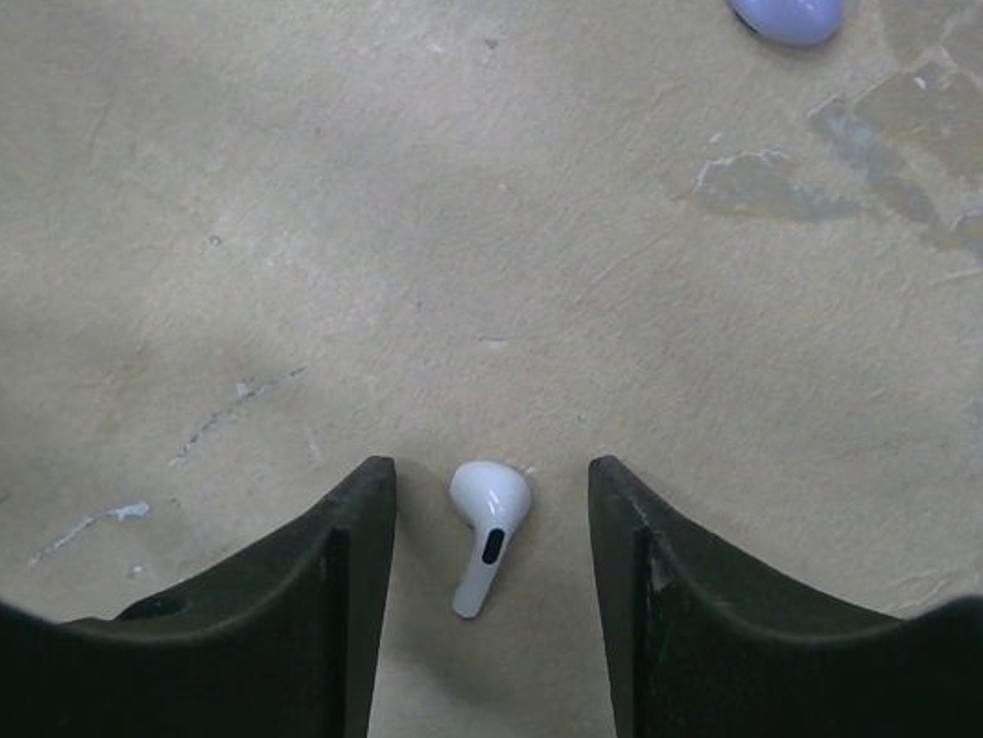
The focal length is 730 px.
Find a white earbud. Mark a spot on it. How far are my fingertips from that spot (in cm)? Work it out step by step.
Where the fingertips would meet: at (491, 472), depth ≈ 15.0 cm
White earbud: at (491, 495), depth ≈ 14.3 cm
Forward = object depth - fingertip depth = 14.3 - 15.0 = -0.7 cm
Right of the fingertips ≈ 0.0 cm
Down from the fingertips ≈ 0.4 cm
Distance = √(forward² + right² + down²) = √((-0.7)² + 0.0² + 0.4²) = 0.8 cm
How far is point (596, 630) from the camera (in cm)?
15.5
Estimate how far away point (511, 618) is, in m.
0.155
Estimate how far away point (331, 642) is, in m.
0.092
